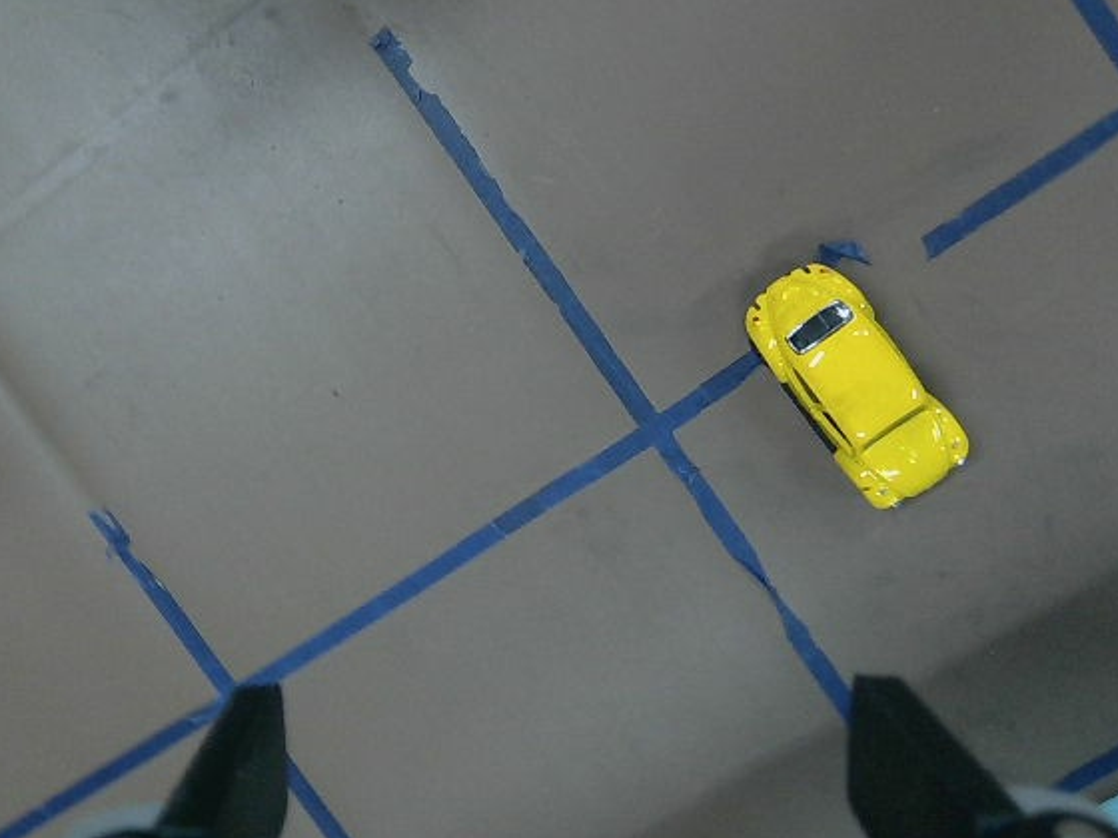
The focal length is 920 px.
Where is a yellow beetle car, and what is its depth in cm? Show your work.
Pixel: (891, 435)
Edge pixels: (776, 280), (930, 486)
Apparent size = sqrt((930 - 776)^2 + (486 - 280)^2) = 257 px
Actual size: about 10.5 cm
Depth = focal length * actual size / apparent size = 920 * 10.5 / 257 = 37.6 cm
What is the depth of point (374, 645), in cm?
43.6
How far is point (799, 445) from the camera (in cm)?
40.4
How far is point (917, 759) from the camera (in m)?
0.122
